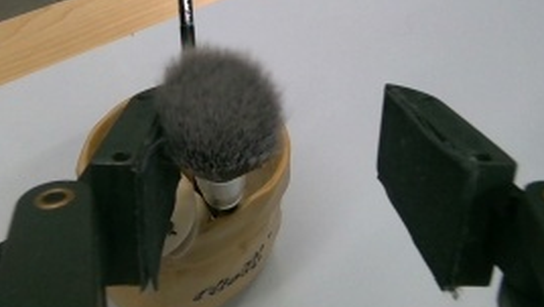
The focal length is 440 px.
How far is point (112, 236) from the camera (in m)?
0.07
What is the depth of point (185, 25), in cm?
17.9
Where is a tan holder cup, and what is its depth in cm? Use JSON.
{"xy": [214, 265], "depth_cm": 15.4}
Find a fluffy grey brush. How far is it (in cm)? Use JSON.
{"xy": [216, 96], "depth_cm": 7.9}
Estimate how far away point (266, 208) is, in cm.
15.4
